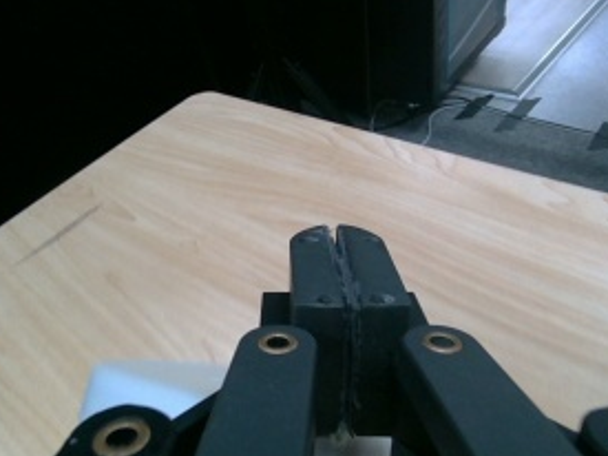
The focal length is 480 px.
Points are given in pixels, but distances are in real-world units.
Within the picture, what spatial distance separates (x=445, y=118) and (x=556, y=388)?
4.477 ft

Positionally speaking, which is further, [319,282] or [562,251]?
[562,251]

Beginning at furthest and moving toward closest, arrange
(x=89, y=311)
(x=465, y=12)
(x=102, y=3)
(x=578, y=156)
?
(x=465, y=12) → (x=578, y=156) → (x=102, y=3) → (x=89, y=311)

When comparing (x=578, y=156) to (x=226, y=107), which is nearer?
(x=226, y=107)

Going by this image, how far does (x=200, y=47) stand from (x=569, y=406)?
1.156 metres

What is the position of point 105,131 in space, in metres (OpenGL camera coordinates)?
(-0.429, 0.207, -1.030)

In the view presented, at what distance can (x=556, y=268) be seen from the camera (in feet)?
0.986

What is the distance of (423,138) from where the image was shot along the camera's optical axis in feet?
4.769

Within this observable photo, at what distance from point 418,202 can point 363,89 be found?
1.160 m

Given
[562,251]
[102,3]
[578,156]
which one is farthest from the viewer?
[578,156]

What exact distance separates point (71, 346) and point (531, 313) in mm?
301

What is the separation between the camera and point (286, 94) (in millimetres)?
1474

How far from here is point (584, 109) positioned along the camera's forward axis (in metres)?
1.411

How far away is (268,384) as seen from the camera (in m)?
0.062

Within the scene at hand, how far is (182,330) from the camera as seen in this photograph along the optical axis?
1.053 feet

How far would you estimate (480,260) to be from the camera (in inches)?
12.45

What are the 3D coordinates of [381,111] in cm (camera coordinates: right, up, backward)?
(24.5, 36.9, -154.5)

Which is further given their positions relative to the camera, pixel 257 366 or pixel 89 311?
pixel 89 311

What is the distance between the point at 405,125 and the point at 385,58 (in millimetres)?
217

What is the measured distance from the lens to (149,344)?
0.318 m

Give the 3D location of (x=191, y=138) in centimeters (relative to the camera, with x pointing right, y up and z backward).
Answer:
(-11.8, 9.3, -50.1)

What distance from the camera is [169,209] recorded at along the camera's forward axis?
1.382 ft
